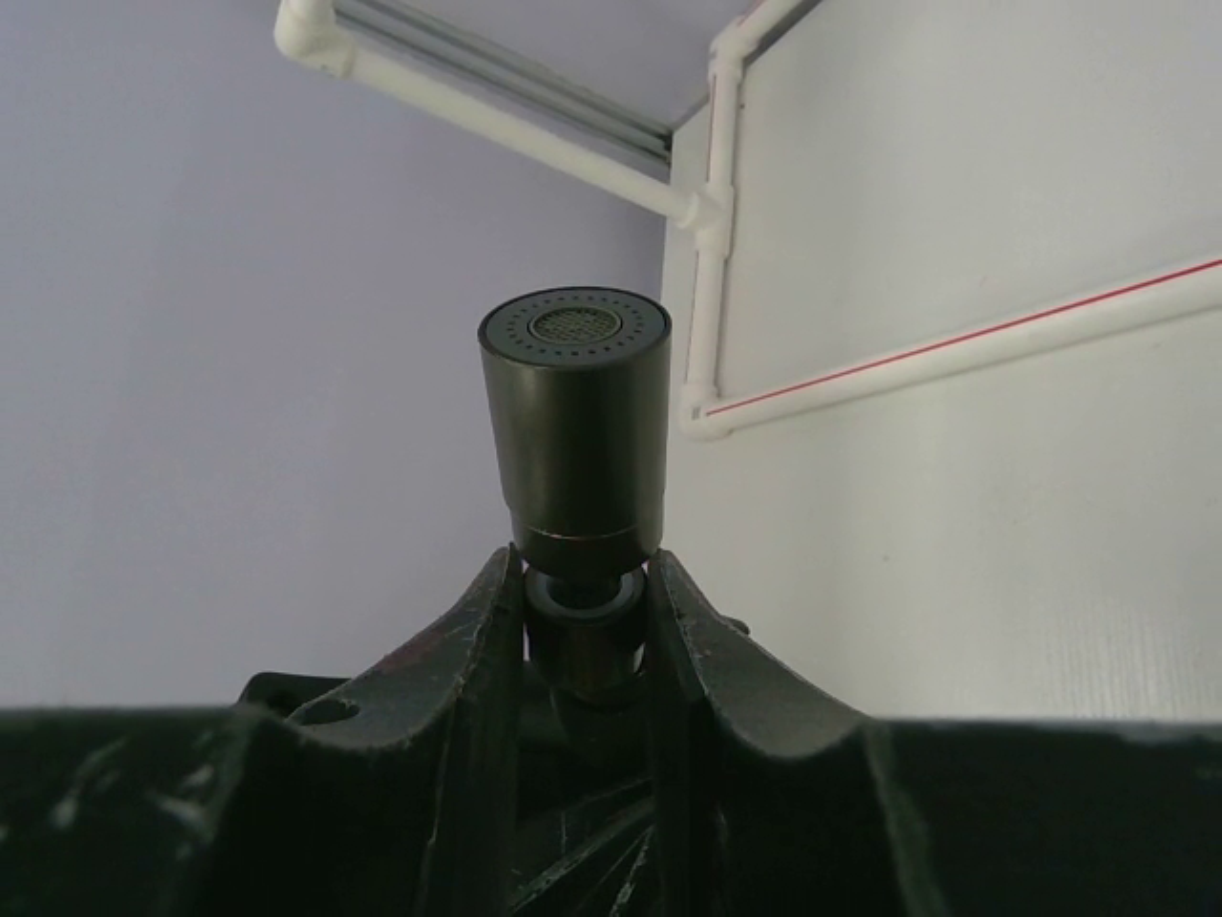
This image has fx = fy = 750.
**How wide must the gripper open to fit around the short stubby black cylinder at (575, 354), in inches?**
1.0 inches

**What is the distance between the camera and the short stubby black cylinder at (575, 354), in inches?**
4.0 inches

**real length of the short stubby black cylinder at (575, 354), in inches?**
1.8 inches

